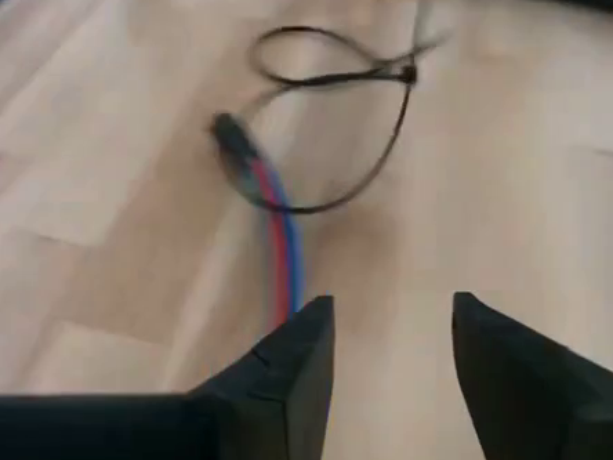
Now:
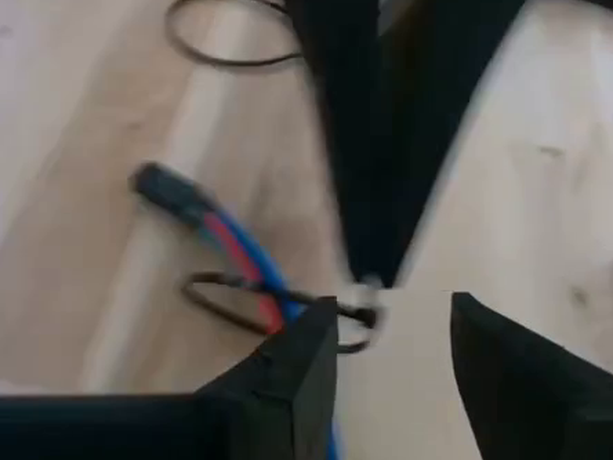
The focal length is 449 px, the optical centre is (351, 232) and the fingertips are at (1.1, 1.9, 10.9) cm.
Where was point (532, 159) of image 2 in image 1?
[594, 161]
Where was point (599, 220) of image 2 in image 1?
out of view
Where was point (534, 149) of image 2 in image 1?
[597, 152]
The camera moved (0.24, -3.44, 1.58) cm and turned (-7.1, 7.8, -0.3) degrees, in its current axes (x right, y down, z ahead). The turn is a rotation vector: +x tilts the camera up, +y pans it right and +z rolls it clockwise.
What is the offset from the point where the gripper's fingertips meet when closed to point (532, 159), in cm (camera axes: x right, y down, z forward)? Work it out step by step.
Match in image 1: (594, 161)
Lens distortion: small
With the camera's turn undone = (594, 161) rotated by (7.1, -7.8, 0.3) degrees = (526, 110)
Disparity in y = 110 - 159 = -49 px
Pixels from centre = 110 - 232 = -122 px
Depth = (focal length · move down - pixels from centre · move ahead) / disparity = (449 · (-3.44) - (-122) · 1.58) / (-49) = (-1544.56 - (-192.76)) / (-49) = -1351.8 / (-49) = 27.6 cm
Right of the camera = (x - centre x) · depth / focal length = (532 - 351) · 27.6 / 449 = 11.1 cm
Down from the camera = (y - centre y) · depth / focal length = (159 - 232) · 27.6 / 449 = -4.5 cm
From the fingertips = (right, down, depth) - fingertips = (11.1, -4.5, 27.6) - (1.1, 1.9, 10.9) = (10.0, -6.4, 16.7) cm
Would closing now pinch that exact spot? no
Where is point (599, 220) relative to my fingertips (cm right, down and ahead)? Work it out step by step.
Match in image 1: out of view, so can't triangulate
Depth by eye ≈ 26.0 cm
Right of the camera = (x - centre x) · depth / focal length = (599 - 351) · 26.0 / 449 = 14.4 cm
Down from the camera = (y - centre y) · depth / focal length = (220 - 232) · 26.0 / 449 = -0.7 cm
From the fingertips = (right, down, depth) - fingertips = (14.4, -0.7, 26.0) - (1.1, 1.9, 10.9) = (13.3, -2.6, 15.1) cm
Would closing now pinch that exact spot? no
